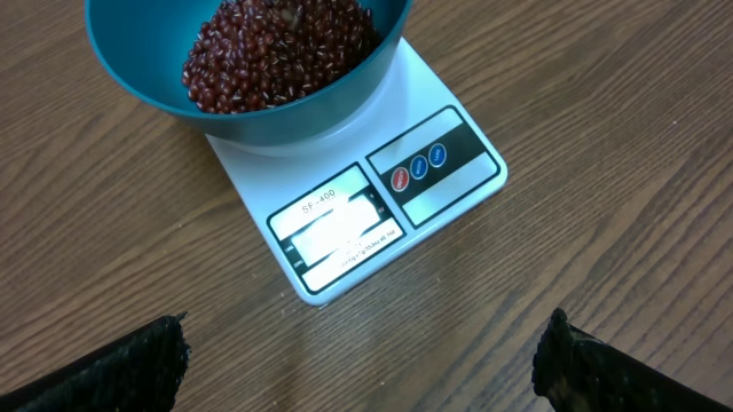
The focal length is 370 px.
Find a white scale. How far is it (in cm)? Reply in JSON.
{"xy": [352, 192], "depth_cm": 23.1}
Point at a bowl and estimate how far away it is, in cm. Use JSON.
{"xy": [143, 30], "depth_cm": 21.2}
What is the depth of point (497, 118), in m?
0.263
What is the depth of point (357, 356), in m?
0.220
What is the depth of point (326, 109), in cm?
17.8
